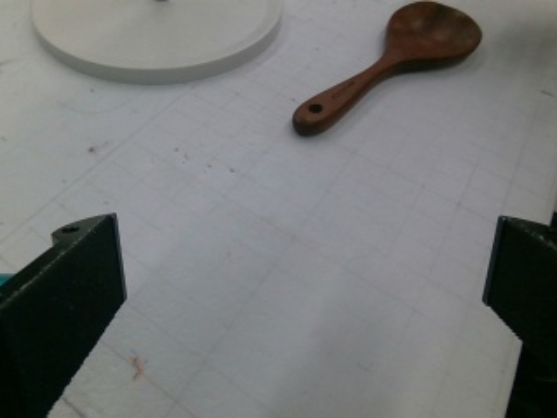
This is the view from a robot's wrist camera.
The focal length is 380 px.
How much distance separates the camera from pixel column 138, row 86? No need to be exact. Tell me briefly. Depth: 0.27 m.
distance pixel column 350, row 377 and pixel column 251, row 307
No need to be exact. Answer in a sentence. That's roughly 0.06 m.
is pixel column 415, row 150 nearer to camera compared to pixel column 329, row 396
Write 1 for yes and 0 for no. 0
